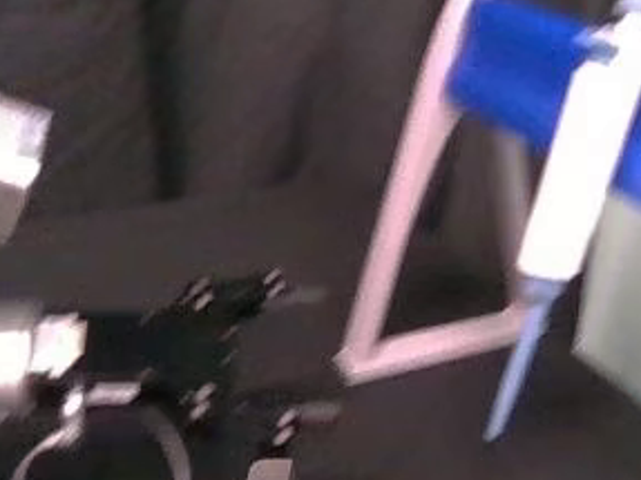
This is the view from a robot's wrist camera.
So how far away from us is the spot at pixel 342,300 in this picture, in millimeters? Roughly is fine.
Answer: 725 millimeters.
Find the distance between the spot at pixel 255,255 and the camera. Give it in millimeters. Roughly is fine.
Answer: 795 millimeters.
What depth would a depth sensor at the camera report for the spot at pixel 394,291, in millimeters? Roughly is fine.
Answer: 741 millimeters.
Depth-wise, the spot at pixel 300,356 or the spot at pixel 88,454: which comes first?
Answer: The spot at pixel 88,454.
If I'm looking through this camera, how far away is the spot at pixel 501,420, in millimeters? Roughly is fine.
Answer: 467 millimeters.
Report the depth value at the spot at pixel 405,101. Give it in millimeters. Roughly is fine.
Answer: 929 millimeters.
From the spot at pixel 300,356, how far is the spot at pixel 501,420, in millimeters? Roughly is fine.
Answer: 220 millimeters.
how far away is the spot at pixel 342,300 from the spot at pixel 88,454
Give it in millimeters. Roughly is fine.
Answer: 247 millimeters.
